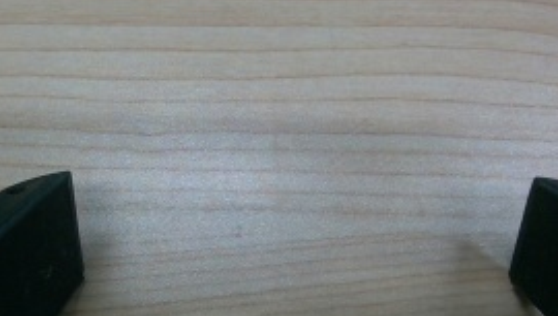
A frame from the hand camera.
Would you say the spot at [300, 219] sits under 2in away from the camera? nope
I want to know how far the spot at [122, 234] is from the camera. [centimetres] 10.1cm
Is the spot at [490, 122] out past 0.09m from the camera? yep
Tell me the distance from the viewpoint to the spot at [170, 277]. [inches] 3.8in
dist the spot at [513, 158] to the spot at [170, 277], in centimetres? 8.8cm
